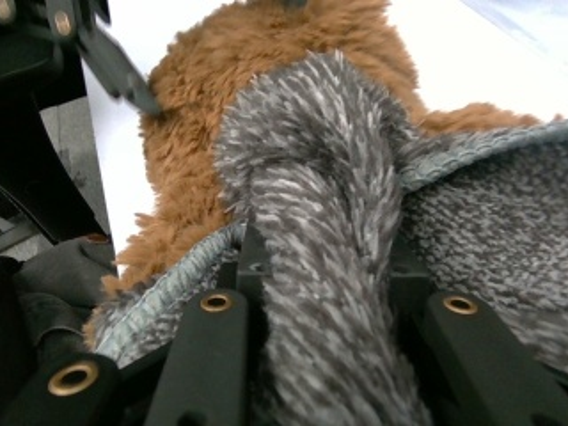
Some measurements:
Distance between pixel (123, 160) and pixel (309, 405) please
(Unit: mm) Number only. 267
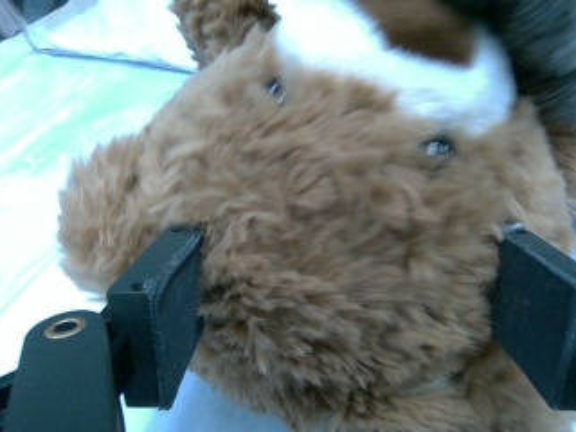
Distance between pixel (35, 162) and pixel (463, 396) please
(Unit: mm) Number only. 277
